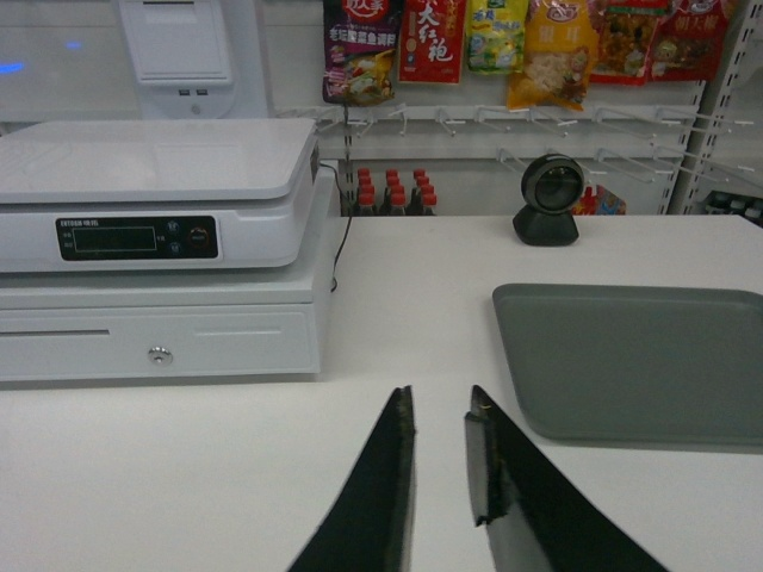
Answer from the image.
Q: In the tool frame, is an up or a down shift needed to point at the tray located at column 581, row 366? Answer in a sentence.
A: To aim directly at the tray located at column 581, row 366, the end effector must shift, in its own frame, down.
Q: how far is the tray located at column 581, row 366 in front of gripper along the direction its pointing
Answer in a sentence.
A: To be level with the tray located at column 581, row 366, the gripper must still advance 0.306 metres.
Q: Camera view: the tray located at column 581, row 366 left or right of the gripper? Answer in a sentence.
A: Aligning the TCP with the tray located at column 581, row 366 requires a shift to the right.
